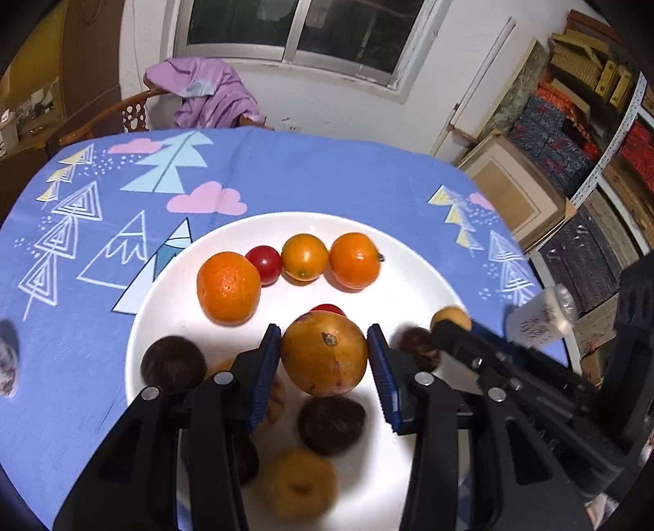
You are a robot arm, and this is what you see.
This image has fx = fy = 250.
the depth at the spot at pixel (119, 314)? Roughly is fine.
Close to 6 in.
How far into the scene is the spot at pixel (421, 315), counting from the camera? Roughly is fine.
The depth is 8 in.
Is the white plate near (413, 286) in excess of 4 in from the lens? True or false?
True.
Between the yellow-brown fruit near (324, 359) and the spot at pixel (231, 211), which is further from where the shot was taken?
The spot at pixel (231, 211) sits farther back.
